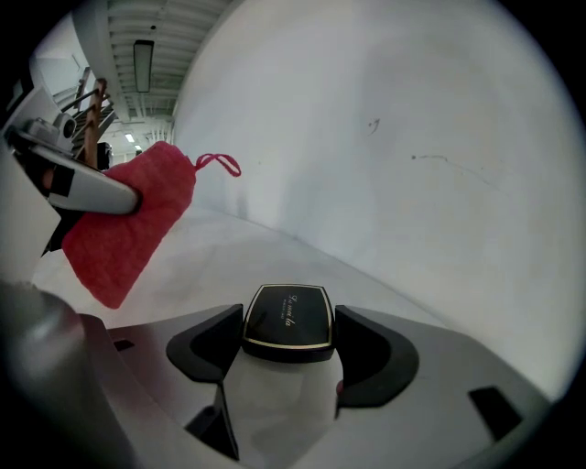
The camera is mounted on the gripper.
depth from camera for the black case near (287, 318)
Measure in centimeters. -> 10.0 centimeters
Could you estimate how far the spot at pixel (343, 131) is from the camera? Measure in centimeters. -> 16.8 centimeters
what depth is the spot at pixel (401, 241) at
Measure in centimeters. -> 15.6 centimeters
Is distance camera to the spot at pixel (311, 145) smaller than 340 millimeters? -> yes
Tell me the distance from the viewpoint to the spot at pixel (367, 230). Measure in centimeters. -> 18.5 centimeters
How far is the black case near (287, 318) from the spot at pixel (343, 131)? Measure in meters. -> 0.242 meters
